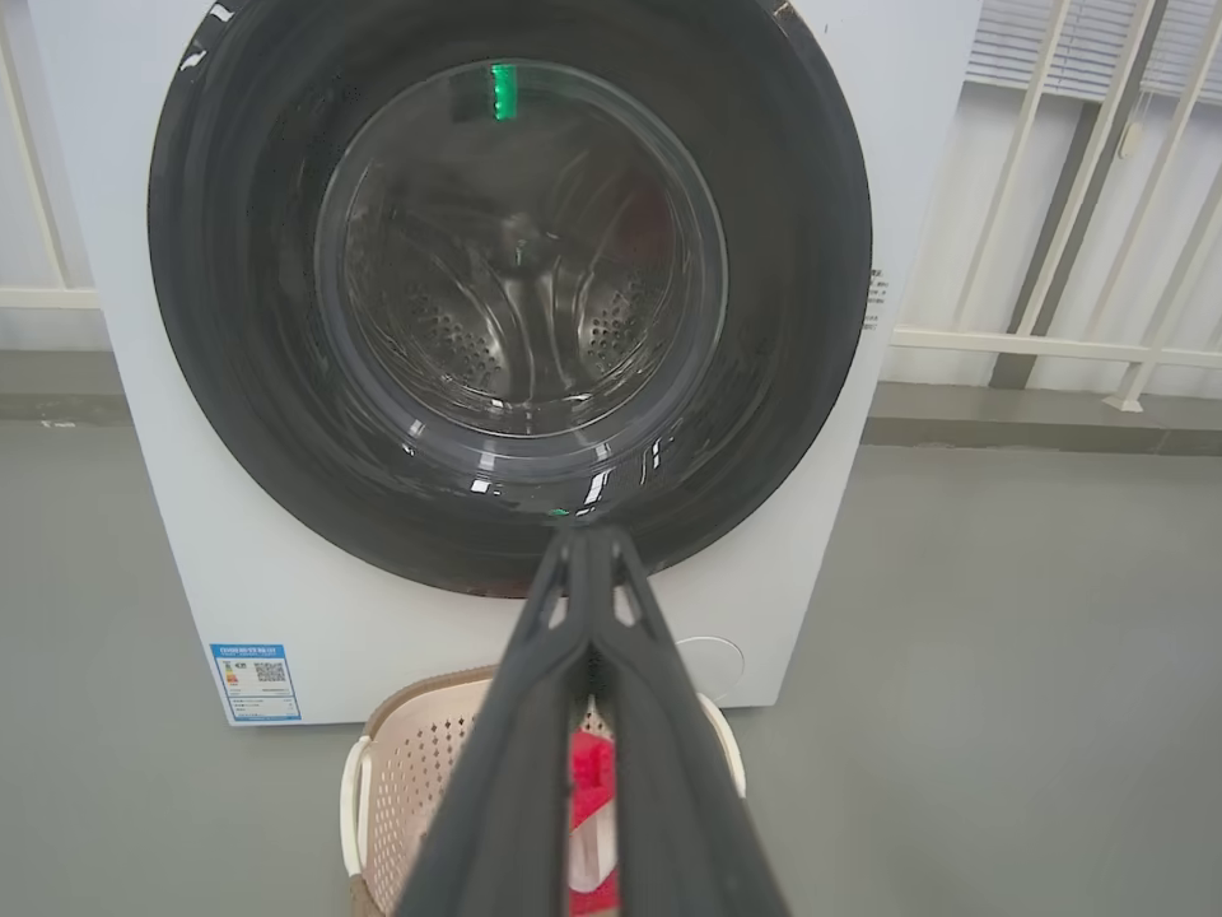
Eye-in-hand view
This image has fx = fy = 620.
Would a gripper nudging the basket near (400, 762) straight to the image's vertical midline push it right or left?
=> right
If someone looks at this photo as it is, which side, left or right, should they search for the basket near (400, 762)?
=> left
